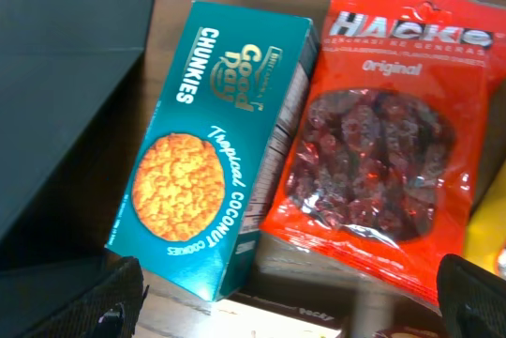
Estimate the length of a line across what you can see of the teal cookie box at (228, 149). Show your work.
Actual size ≈ 8.3 cm
Opposite edges: (151, 122), (281, 168)
Apparent size = sqrt((281 - 151)^2 + (168 - 122)^2) = 138 px
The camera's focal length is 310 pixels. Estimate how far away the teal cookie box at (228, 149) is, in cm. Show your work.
Distance from the camera = focal length * actual size / apparent size = 310 * 8.3 / 138 = 18.6 cm
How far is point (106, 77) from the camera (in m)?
0.235
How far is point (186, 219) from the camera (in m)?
0.169
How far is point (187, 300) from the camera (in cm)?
21.0
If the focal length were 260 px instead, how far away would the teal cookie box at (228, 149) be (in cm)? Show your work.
Distance from the camera = focal length * actual size / apparent size = 260 * 8.3 / 138 = 15.6 cm
